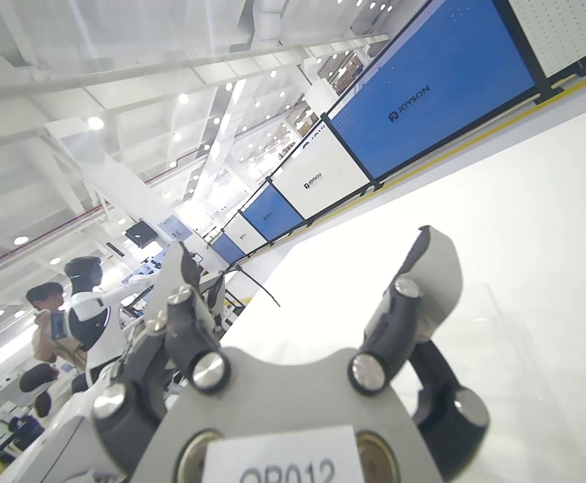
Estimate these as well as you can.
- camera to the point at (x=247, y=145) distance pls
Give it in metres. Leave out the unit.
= 7.46
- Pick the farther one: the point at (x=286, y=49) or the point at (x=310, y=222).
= point at (x=286, y=49)
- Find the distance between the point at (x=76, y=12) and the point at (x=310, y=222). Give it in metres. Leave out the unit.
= 5.40
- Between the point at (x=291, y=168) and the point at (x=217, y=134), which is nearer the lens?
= point at (x=291, y=168)
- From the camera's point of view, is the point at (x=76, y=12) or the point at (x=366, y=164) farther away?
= point at (x=76, y=12)
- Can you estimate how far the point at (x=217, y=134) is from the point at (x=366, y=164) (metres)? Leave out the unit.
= 6.38
